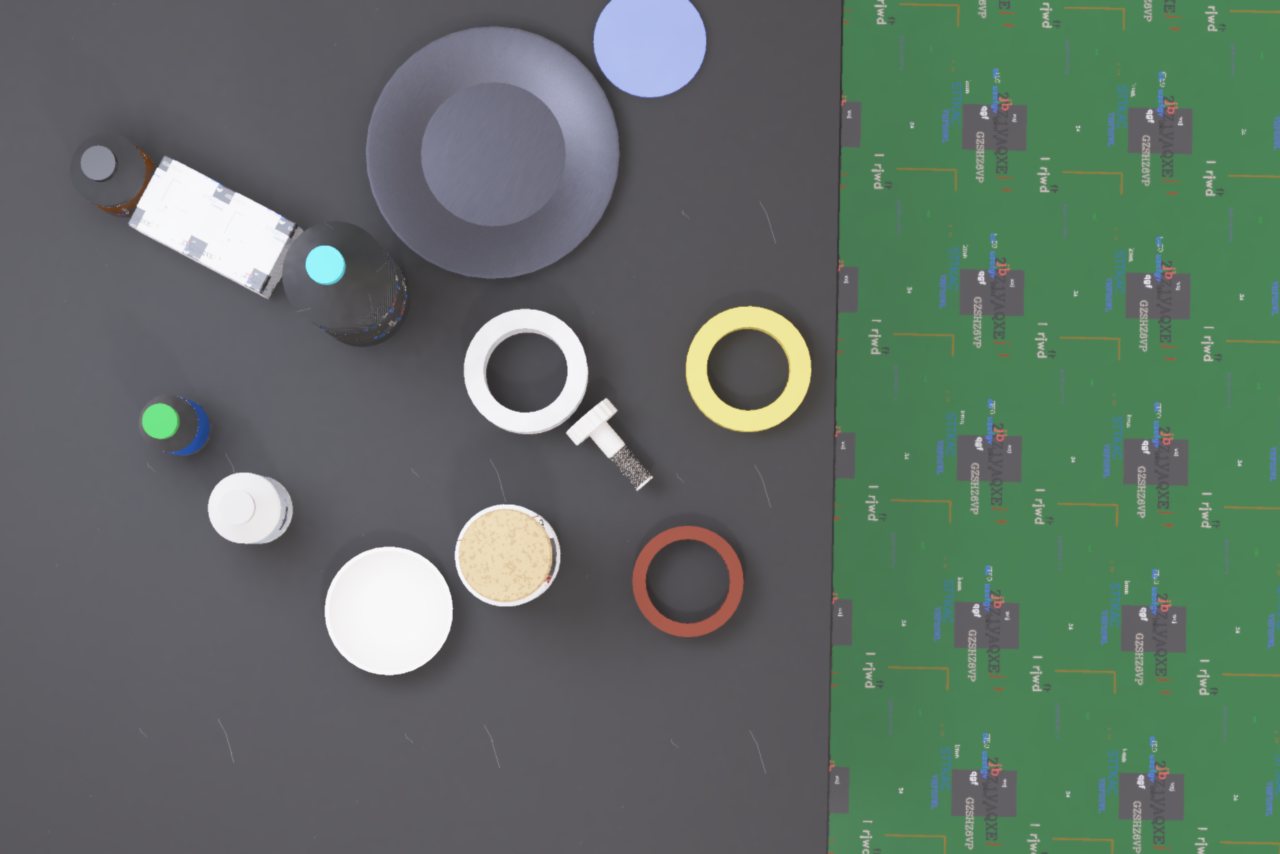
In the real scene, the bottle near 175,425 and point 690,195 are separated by 0.5 meters, point to point.
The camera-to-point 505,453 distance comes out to 2.6 meters.
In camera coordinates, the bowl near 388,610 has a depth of 2.6 meters.
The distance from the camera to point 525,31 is 2.6 meters.
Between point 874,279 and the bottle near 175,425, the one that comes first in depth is the bottle near 175,425.
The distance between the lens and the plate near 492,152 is 2.6 meters.
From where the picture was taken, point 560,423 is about 2.6 meters away.
